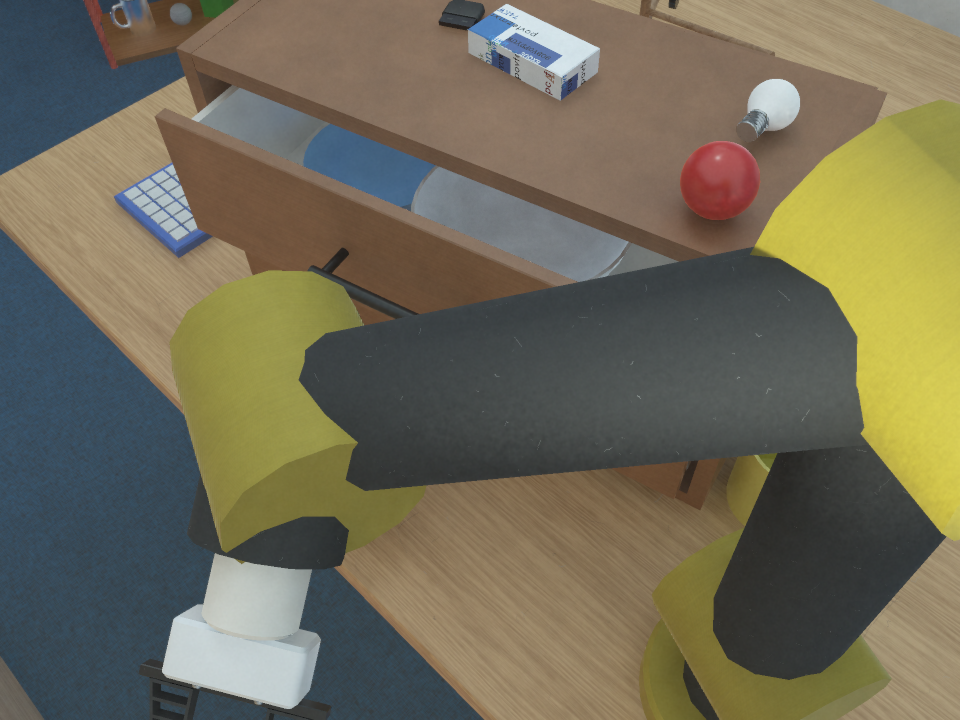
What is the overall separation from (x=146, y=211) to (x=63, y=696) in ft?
2.701

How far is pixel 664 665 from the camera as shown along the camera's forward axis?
687 millimetres

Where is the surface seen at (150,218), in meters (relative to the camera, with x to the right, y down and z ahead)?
(-0.378, -0.162, 1.023)

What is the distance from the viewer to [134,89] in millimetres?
2297

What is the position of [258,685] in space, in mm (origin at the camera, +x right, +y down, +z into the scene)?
(-114, 168, 459)

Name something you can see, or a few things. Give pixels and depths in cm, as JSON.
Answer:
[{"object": "plug", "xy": [462, 14], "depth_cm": 73.1}, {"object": "ball", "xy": [720, 180], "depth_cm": 55.6}]

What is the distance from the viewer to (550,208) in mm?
623

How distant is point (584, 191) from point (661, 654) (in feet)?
1.181

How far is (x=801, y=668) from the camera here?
0.529 meters

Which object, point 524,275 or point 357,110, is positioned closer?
point 524,275

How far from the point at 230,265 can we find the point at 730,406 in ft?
2.527

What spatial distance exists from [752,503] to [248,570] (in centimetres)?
46.8

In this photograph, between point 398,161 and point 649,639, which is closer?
point 649,639

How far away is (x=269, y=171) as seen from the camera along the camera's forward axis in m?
0.670

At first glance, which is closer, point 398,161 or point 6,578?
point 398,161

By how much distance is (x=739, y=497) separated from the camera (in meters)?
0.778

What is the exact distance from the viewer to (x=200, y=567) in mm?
1507

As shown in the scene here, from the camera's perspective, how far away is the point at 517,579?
2.520 ft
